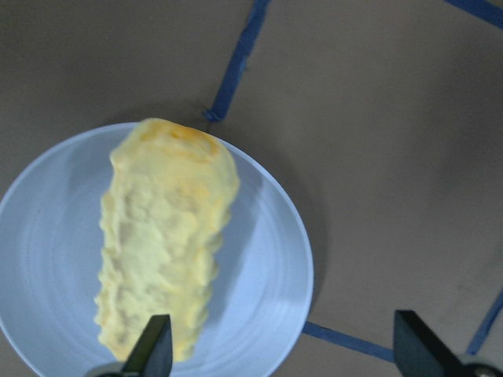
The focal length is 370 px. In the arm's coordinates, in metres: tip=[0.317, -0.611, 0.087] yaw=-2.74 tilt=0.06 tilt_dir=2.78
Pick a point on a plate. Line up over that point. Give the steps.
Plate: pixel (51, 237)
Spot straight below the gripper: (265, 252)
Offset right in the image ≈ -0.143 m
Offset up in the image ≈ 0.015 m
Image right, in the arm's axes = (cos(yaw), sin(yaw)) = (cos(-2.74), sin(-2.74)) = (-0.920, -0.391)
Image up, in the arm's axes = (-sin(yaw), cos(yaw)) = (0.391, -0.920)
Move = offset right · image right + offset up · image up = -0.143 · (-0.920, -0.391) + 0.015 · (0.391, -0.920) = (0.137, 0.042) m
Goal = tip + move = (0.317, -0.611) + (0.137, 0.042) = (0.454, -0.569) m
Length of the move = √(0.137² + 0.042²) = 0.143 m
Lined up already (within 0.02 m)? 0.143 ≥ 0.02, so no
